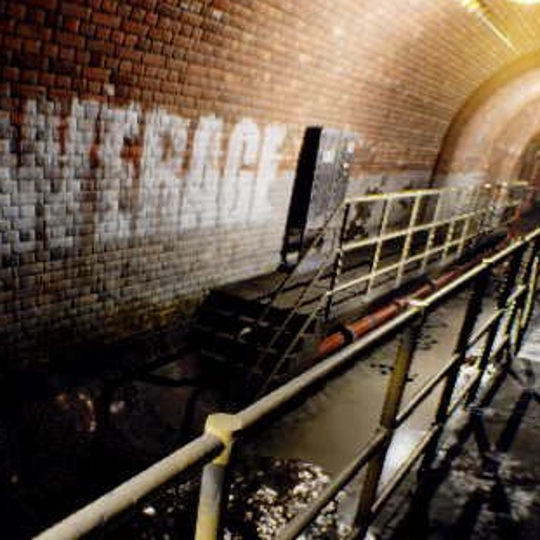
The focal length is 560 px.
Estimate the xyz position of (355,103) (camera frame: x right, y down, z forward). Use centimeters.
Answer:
(114, -229, 891)

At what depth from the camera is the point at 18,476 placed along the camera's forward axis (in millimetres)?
3731

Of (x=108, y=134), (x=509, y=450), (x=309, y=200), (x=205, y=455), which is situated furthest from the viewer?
(x=309, y=200)

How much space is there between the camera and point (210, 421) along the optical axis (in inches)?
39.2

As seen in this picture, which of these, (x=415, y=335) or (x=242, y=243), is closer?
(x=415, y=335)

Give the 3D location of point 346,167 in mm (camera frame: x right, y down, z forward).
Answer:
(1025, -1378, 8690)

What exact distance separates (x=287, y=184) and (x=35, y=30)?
4.38 m

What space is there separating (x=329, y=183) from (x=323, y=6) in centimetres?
234

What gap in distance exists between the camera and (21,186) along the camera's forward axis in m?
4.15

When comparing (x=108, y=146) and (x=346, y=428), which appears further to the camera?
(x=346, y=428)

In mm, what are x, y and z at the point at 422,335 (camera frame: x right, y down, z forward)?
(2370, 1131, 9257)

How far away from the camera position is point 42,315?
4.53 meters

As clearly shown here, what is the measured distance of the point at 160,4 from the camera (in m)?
4.79

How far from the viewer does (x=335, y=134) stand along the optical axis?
819 centimetres

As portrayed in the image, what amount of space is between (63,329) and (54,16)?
2385 millimetres

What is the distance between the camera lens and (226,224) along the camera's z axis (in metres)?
6.81

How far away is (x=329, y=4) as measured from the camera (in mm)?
6642

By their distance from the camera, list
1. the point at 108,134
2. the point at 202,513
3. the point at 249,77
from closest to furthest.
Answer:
1. the point at 202,513
2. the point at 108,134
3. the point at 249,77

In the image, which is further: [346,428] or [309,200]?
[309,200]

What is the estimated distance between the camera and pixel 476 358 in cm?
822

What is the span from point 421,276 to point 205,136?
535cm

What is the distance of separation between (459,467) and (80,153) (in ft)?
12.0

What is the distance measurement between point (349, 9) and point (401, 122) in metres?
4.22
